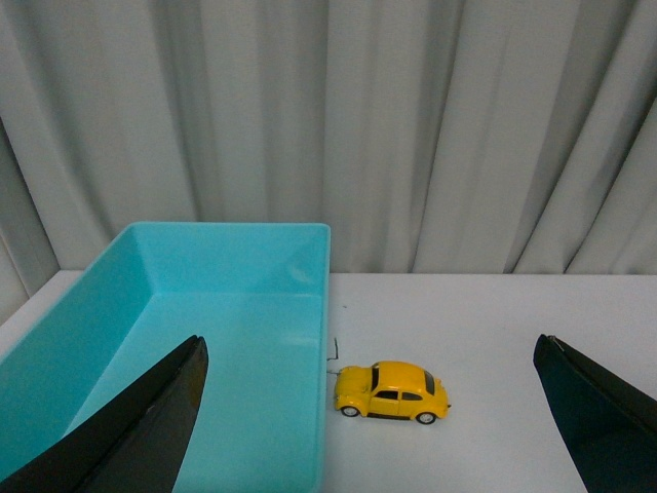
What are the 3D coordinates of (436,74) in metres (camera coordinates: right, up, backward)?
(0.116, 0.190, -0.435)

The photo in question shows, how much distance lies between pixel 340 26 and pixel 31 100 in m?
0.337

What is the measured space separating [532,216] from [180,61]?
46.4cm

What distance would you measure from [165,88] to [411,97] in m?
0.260

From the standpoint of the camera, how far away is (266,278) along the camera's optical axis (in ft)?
1.696

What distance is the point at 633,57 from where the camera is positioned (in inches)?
16.20

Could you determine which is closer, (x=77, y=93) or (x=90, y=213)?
(x=77, y=93)

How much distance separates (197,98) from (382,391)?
1.189 feet

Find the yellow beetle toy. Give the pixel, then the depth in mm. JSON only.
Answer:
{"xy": [390, 391], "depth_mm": 364}

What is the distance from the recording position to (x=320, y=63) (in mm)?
429

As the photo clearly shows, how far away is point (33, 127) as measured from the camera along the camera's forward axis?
17.88 inches

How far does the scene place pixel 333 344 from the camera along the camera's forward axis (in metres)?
0.460

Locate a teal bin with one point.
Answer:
(327, 308)

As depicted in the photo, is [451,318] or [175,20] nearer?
[175,20]

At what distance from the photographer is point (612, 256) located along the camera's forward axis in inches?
22.24

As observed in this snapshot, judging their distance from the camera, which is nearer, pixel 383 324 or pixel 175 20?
pixel 175 20

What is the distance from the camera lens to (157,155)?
471 millimetres

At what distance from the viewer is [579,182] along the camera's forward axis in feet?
1.619

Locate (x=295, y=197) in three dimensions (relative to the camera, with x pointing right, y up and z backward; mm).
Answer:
(-41, 69, -514)

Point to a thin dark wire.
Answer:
[336, 348]
